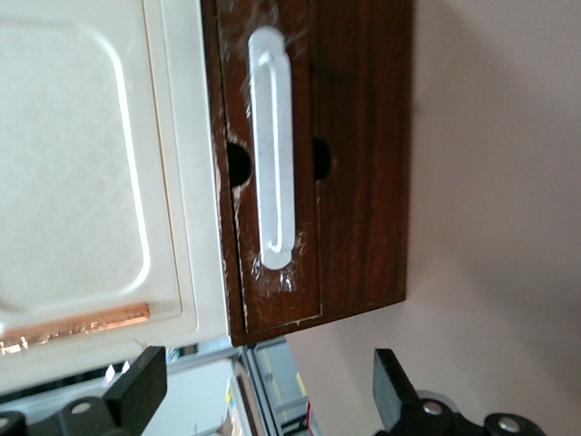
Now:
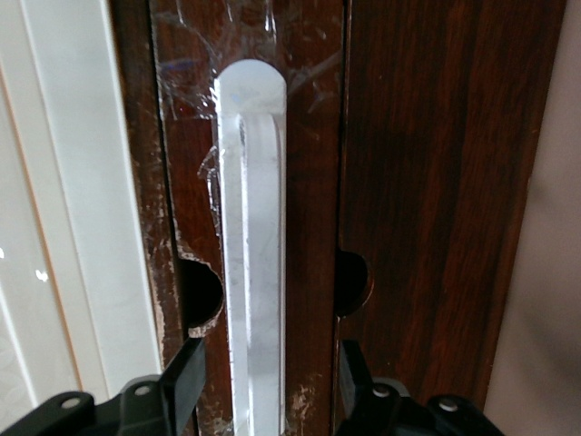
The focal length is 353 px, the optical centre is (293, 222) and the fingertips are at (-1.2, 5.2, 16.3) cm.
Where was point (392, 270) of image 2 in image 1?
[344, 151]
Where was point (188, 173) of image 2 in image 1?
[234, 89]
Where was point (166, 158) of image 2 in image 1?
[223, 80]
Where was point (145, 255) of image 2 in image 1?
[211, 137]
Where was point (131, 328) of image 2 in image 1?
[201, 184]
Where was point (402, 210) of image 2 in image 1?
[346, 114]
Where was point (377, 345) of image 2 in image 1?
[340, 201]
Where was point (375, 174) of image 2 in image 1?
[330, 94]
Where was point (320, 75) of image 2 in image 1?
[299, 38]
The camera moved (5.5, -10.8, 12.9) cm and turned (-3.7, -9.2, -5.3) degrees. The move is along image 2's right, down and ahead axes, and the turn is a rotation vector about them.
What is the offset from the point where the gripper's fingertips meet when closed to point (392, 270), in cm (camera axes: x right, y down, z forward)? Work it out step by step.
Same point in image 1: (344, 151)
Lens distortion: small
With the camera's turn undone = (344, 151) rotated by (3.7, 9.2, 5.3) degrees = (413, 132)
Disparity in y = 132 - 270 = -138 px
Pixels from centre = 132 - 222 = -90 px
Depth = (focal length * move down - pixels from centre * move ahead) / disparity = (353 * (-10.8) - (-90) * 12.9) / (-138) = (-3812.4 - (-1161)) / (-138) = -2651.4 / (-138) = 19.2 cm
Right of the camera = (x - centre x) * depth / focal length = (392 - 293) * 19.2 / 353 = 5.4 cm
Down from the camera = (y - centre y) * depth / focal length = (270 - 222) * 19.2 / 353 = 2.6 cm
Offset = (right, down, depth) - fingertips = (5.4, 2.6, 19.2) - (-1.2, 5.2, 16.3) = (6.6, -2.6, 2.9) cm
Between the fingers? no
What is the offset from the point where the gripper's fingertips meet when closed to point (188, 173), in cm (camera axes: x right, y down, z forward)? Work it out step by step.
Same point in image 1: (234, 89)
Lens distortion: small
With the camera's turn undone = (234, 89) rotated by (3.7, 9.2, 5.3) degrees = (304, 62)
Disparity in x = 304 - 188 = 116 px
Pixels from centre = 304 - 293 = 11 px
Depth = (focal length * move right - pixels from centre * move ahead) / disparity = (353 * 5.5 - 11 * 12.9) / 116 = (1941.5 - 141.9) / 116 = 1799.6 / 116 = 15.5 cm
Right of the camera = (x - centre x) * depth / focal length = (188 - 293) * 15.5 / 353 = -4.6 cm
Down from the camera = (y - centre y) * depth / focal length = (173 - 222) * 15.5 / 353 = -2.2 cm
Offset = (right, down, depth) - fingertips = (-4.6, -2.2, 15.5) - (-1.2, 5.2, 16.3) = (-3.4, -7.4, -0.8) cm
Between the fingers? no
